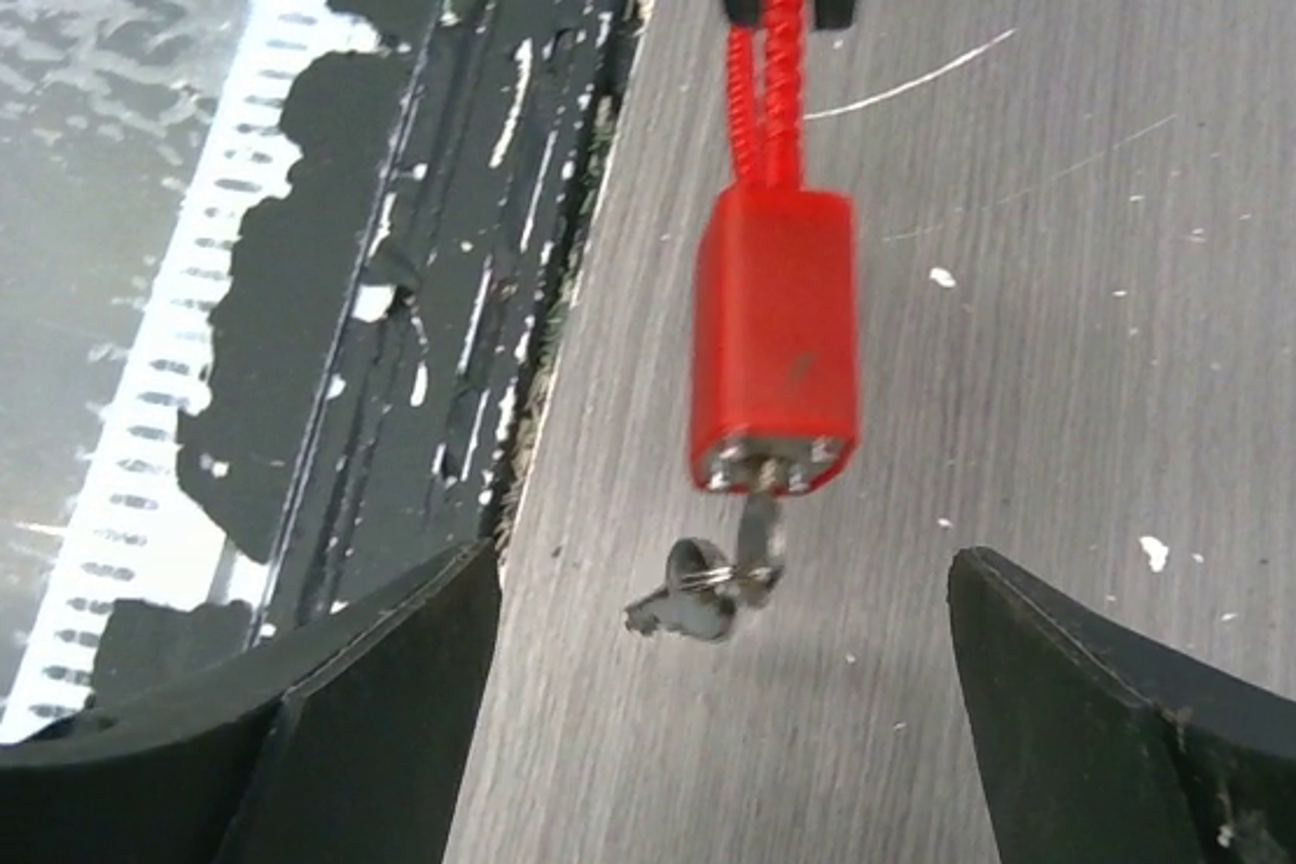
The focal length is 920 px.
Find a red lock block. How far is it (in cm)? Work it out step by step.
Pixel: (776, 395)
Edge pixels: (774, 190), (774, 458)
Size in the image = 458 − 190 = 268 px
Physical size ≈ 3.1 cm
Distance from the camera = focal length × physical size ÷ size in the image = 920 × 3.1 ÷ 268 = 10.6 cm
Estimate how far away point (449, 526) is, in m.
0.280
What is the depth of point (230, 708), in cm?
8.0
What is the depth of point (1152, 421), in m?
0.282
